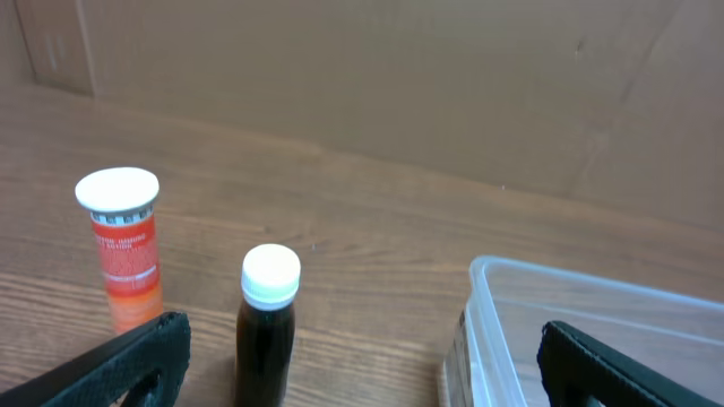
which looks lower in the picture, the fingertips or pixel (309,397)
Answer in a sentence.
Pixel (309,397) is lower in the picture.
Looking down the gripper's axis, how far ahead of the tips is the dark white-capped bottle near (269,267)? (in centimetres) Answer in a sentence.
In the pointing direction, the distance still to close between the jaws and the dark white-capped bottle near (269,267) is 8.3 centimetres.
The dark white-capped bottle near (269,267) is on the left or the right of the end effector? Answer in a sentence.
Compared with the jaws, the dark white-capped bottle near (269,267) is off to the left.
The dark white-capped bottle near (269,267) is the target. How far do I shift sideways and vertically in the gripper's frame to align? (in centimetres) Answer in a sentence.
The in-plane displacement from the gripper axis to the dark white-capped bottle near (269,267) amounts to 4.7 centimetres to the left and 3.9 centimetres down.
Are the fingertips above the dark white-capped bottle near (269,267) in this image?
No.
